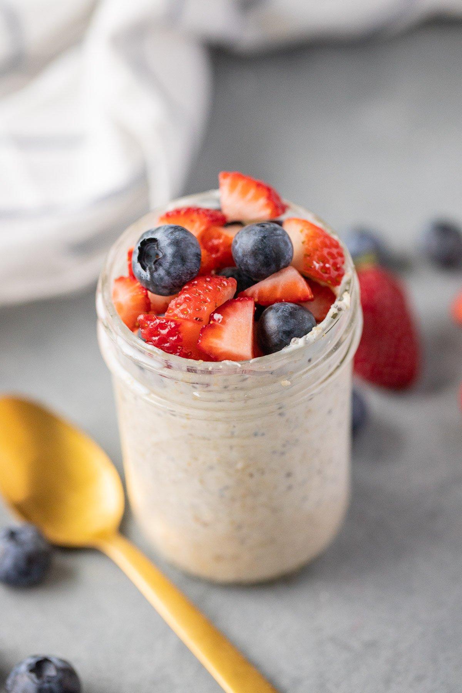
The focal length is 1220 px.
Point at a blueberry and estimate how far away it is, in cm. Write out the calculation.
Location: (166, 259)
Endpoints: (144, 286), (188, 231)
Size in the image = √((188 − 144)² + (286 − 231)²) = 70 px
Physical size ≈ 1.8 cm
Depth = focal length × physical size ÷ size in the image = 1220 × 1.8 ÷ 70 = 31.4 cm
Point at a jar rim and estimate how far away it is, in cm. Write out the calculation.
Location: (217, 367)
Endpoints: (98, 296), (354, 312)
Size in the image = √((354 − 98)² + (312 − 296)²) = 256 px
Physical size ≈ 6.6 cm
Depth = focal length × physical size ÷ size in the image = 1220 × 6.6 ÷ 256 = 31.5 cm
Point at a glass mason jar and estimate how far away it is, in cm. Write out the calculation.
Location: (235, 437)
Endpoints: (169, 204), (274, 576)
Size in the image = √((274 − 169)² + (576 − 204)²) = 387 px
Physical size ≈ 10.5 cm
Depth = focal length × physical size ÷ size in the image = 1220 × 10.5 ÷ 387 = 33.1 cm
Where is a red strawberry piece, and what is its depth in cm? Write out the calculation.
Location: (385, 331)
Endpoints: (377, 266), (394, 388)
Size in the image = √((394 − 377)² + (388 − 266)²) = 123 px
Physical size ≈ 4.1 cm
Depth = focal length × physical size ÷ size in the image = 1220 × 4.1 ÷ 123 = 40.7 cm
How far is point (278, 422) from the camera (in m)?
0.318
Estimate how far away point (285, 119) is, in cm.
52.3
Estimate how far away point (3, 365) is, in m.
0.431
